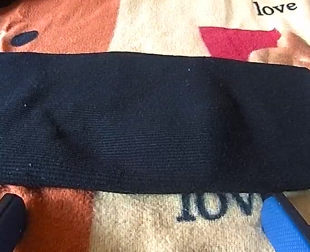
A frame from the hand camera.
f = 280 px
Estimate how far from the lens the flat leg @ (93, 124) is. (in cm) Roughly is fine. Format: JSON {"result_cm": 13}
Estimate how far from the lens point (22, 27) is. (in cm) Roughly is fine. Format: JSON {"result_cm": 25}
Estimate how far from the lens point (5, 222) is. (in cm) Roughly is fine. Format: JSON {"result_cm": 9}
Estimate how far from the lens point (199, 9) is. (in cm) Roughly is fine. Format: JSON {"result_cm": 28}
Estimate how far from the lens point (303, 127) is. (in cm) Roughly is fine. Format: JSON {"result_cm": 14}
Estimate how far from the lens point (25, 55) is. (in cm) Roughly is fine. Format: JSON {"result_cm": 17}
